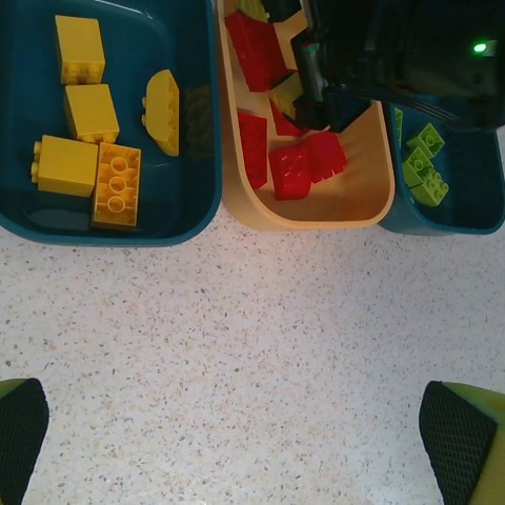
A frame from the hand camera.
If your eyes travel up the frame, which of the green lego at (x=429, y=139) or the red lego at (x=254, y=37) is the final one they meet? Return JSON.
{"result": "the red lego"}

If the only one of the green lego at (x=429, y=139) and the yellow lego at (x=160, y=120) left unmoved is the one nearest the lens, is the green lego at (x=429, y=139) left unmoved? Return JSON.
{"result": "no"}

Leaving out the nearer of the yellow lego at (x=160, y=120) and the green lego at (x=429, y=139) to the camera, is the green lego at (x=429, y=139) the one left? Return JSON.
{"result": "yes"}

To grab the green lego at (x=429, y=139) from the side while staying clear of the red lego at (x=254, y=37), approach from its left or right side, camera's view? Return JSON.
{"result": "right"}

